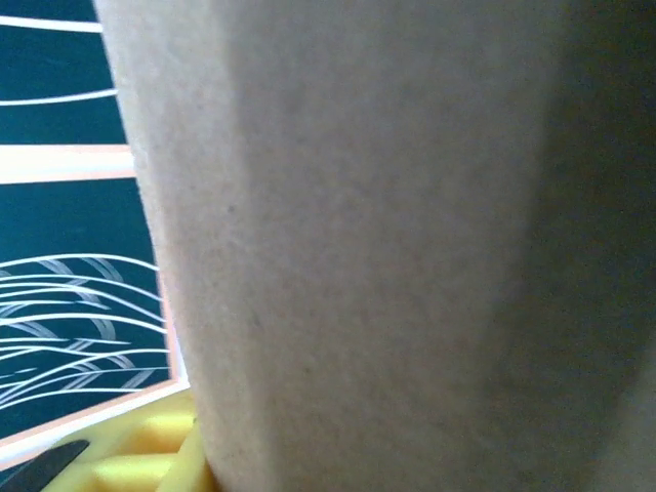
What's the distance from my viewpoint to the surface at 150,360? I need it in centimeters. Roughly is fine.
60
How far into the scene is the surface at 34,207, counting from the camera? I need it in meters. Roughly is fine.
0.48
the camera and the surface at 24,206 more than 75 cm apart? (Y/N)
N.
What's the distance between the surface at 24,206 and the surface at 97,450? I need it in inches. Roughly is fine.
21
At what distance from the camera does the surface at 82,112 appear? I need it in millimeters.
496
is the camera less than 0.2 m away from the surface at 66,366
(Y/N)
N.
